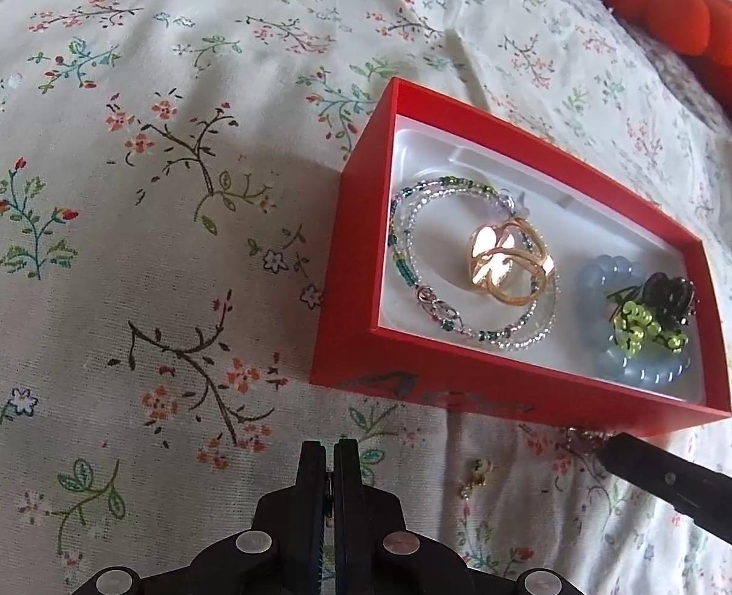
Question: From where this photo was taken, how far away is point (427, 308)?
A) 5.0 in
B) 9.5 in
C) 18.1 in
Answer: A

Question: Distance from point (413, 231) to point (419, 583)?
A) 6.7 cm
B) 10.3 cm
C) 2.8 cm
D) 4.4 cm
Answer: B

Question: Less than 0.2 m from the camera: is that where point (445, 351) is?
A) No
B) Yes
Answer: B

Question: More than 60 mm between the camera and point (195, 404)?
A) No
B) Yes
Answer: B

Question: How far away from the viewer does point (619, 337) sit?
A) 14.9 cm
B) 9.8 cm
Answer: A

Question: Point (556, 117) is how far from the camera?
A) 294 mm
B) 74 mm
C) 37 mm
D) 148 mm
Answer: A

